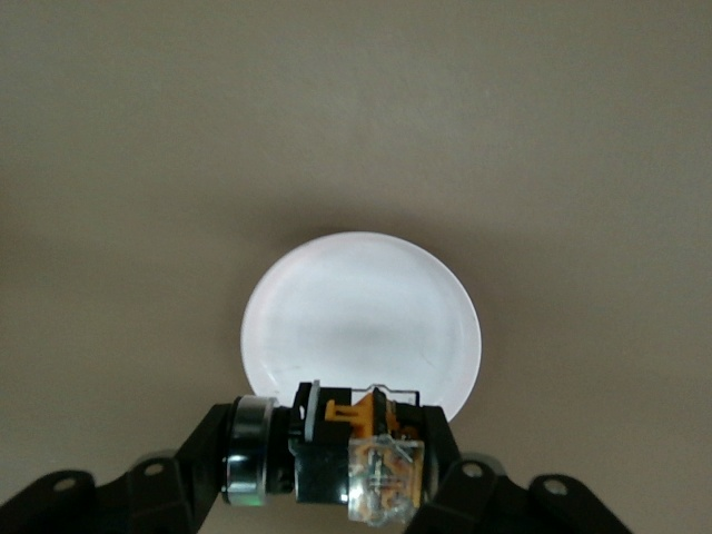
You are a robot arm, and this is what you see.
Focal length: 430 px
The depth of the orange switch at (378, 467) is 13.7 centimetres.
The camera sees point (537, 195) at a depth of 31.8 centimetres.
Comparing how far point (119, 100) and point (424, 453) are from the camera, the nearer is point (424, 453).
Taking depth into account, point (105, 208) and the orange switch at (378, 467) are 30.8 centimetres apart.
